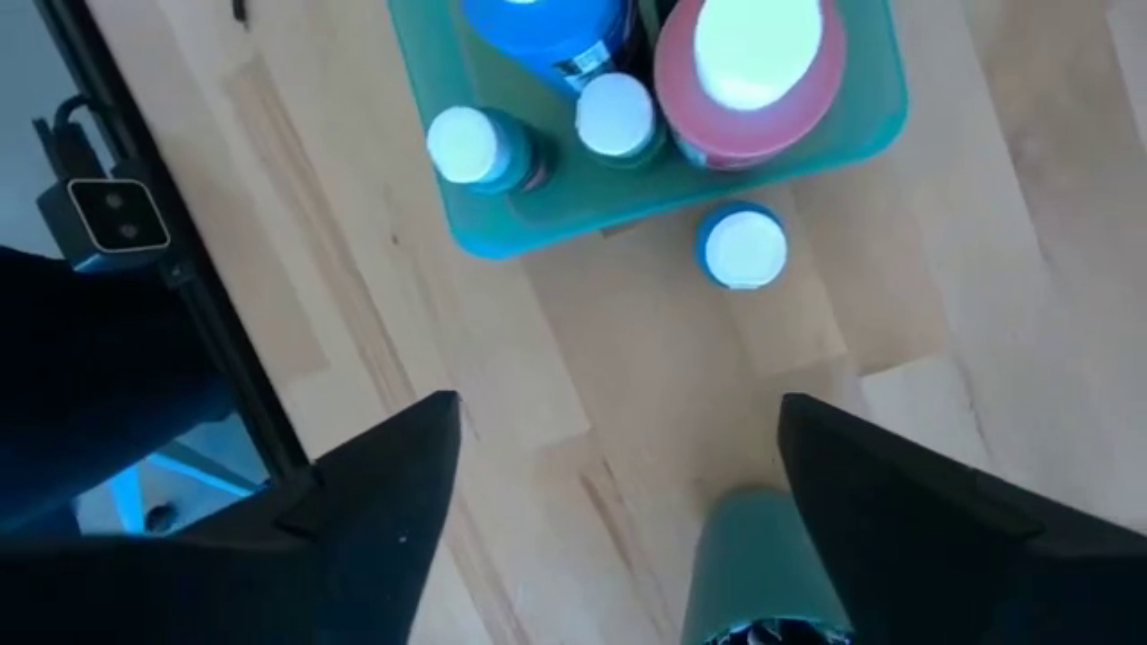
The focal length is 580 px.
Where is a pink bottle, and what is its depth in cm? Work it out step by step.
Position in the image: (742, 104)
Edge pixels: (656, 85), (839, 85)
Apparent size = 839 - 656 = 183 px
True size: about 4.7 cm
Distance = focal length * true size / apparent size = 580 * 4.7 / 183 = 14.9 cm
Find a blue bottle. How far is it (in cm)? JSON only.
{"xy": [570, 38], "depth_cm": 16.5}
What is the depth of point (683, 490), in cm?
32.6
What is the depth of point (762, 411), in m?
0.308
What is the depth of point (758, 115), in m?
0.150
